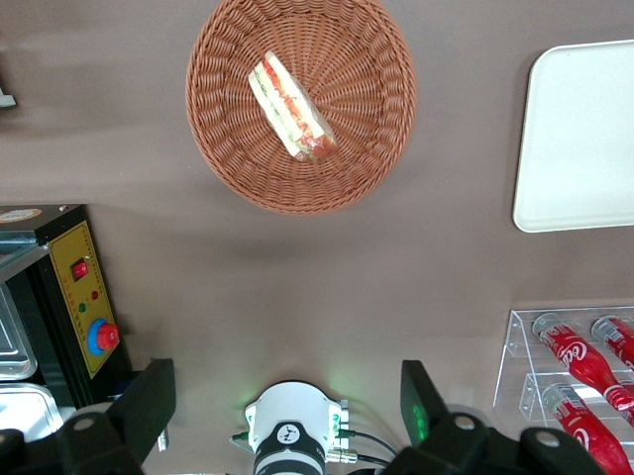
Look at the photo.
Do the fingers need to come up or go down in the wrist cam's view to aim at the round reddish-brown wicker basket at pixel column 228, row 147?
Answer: up
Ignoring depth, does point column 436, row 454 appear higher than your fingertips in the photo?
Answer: no
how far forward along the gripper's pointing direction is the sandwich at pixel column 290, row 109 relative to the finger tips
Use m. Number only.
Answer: 0.315
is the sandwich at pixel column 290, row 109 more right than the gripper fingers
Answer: no
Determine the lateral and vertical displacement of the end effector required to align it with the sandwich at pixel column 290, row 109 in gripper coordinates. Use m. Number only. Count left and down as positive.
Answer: [0.020, -0.158]
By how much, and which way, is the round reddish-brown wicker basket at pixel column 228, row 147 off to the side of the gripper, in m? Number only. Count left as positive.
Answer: 0.113
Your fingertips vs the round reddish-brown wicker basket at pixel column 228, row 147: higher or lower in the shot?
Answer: lower
